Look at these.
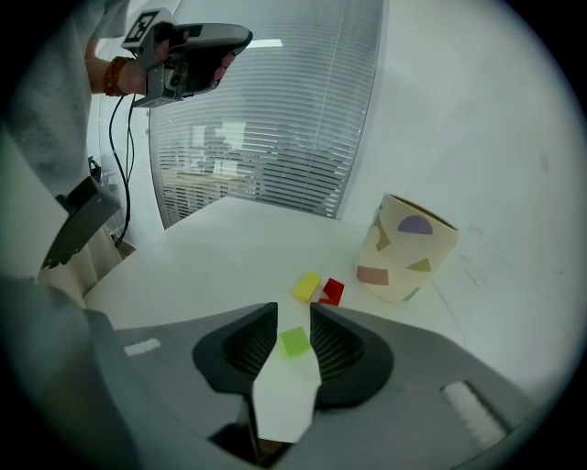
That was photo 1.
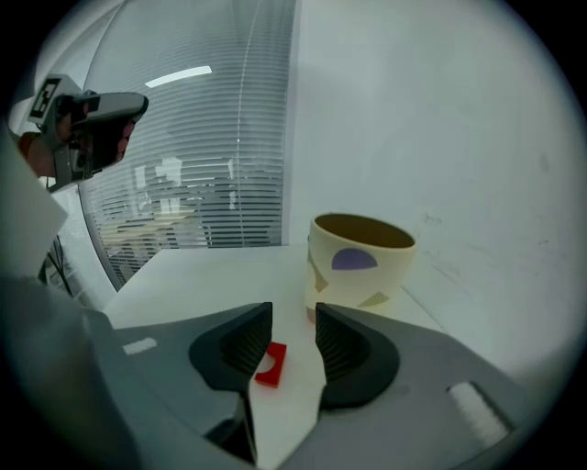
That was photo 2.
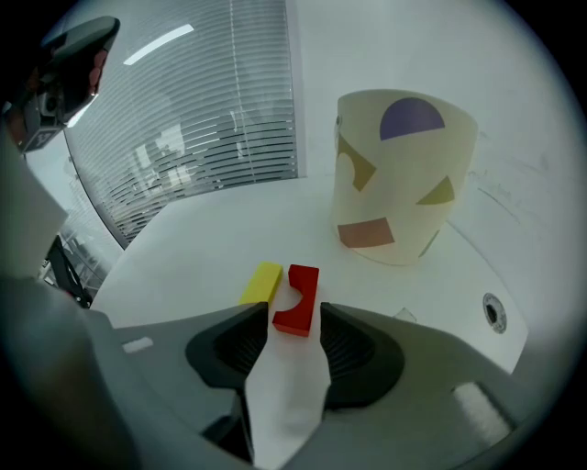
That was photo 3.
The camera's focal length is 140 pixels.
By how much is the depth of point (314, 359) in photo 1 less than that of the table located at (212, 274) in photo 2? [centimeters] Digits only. 20.4
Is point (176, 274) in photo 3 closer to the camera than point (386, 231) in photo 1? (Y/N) Y
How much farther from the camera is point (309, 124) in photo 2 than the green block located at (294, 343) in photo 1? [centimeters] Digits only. 25.5
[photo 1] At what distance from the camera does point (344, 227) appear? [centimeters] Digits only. 52.1
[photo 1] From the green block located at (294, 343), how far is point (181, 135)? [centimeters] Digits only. 91.8
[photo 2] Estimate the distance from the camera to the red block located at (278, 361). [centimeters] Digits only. 15.1
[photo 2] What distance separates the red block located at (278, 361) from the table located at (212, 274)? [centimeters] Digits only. 29.6
